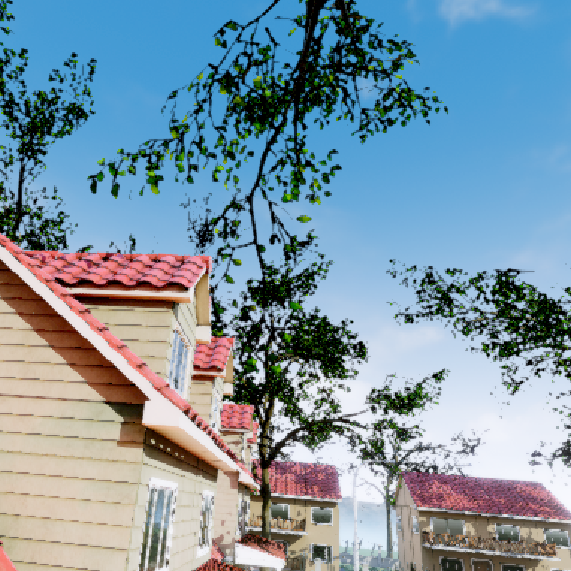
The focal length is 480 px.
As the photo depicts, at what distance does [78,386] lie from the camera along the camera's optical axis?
6571mm

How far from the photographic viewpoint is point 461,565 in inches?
1765

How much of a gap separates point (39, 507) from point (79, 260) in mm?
4310

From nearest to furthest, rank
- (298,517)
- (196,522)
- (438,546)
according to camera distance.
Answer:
1. (196,522)
2. (438,546)
3. (298,517)

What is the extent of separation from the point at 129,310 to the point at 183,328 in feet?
3.59

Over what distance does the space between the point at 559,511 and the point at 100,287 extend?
52.0 metres

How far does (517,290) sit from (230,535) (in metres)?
14.0

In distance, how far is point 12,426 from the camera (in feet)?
20.7

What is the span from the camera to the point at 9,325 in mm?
6921

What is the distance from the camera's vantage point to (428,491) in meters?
48.8

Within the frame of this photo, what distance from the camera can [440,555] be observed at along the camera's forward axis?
4507cm

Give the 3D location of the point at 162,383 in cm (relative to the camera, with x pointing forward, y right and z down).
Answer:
(646, -173, 135)

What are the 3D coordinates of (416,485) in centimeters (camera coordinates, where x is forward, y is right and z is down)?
(4966, 1237, 1955)

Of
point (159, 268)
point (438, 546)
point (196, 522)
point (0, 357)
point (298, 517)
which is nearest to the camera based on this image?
point (0, 357)

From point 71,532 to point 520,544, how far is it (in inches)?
1966

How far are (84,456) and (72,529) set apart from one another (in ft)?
2.85

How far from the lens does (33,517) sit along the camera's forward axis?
5878 millimetres

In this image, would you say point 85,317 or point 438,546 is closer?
point 85,317

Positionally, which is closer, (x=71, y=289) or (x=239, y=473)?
(x=71, y=289)

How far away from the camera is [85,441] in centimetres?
628

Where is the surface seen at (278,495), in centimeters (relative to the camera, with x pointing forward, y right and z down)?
(4601, -99, 1978)

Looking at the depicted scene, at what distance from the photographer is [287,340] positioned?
10.7m

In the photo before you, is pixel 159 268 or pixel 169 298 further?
pixel 159 268
